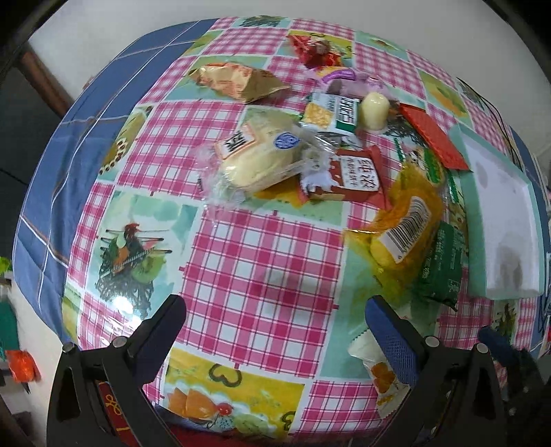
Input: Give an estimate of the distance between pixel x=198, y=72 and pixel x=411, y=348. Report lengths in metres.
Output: 0.294 m
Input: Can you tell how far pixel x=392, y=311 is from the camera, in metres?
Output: 0.085 m
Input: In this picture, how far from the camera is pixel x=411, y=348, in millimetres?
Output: 60 mm
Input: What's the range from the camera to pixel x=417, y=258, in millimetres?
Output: 132 mm
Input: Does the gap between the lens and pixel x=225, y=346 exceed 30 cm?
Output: no
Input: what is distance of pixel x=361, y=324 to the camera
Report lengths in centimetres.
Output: 15.1 cm
